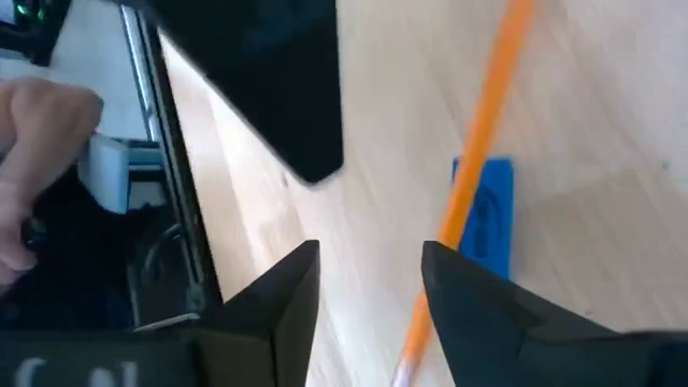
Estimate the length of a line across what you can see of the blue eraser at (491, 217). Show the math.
Real size ≈ 1.5 cm
Edges: (468, 216), (512, 218)
Apparent size = √((512 - 468)² + (218 - 216)²) = 44 px
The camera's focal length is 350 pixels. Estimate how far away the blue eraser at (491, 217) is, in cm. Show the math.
Distance from the camera = focal length · real size / apparent size = 350 · 1.5 / 44 = 11.9 cm
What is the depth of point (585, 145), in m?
0.111
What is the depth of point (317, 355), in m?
0.190
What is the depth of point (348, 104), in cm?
17.3
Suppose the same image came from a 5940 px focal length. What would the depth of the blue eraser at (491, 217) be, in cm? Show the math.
Distance from the camera = focal length · real size / apparent size = 5940 · 1.5 / 44 = 202.5 cm
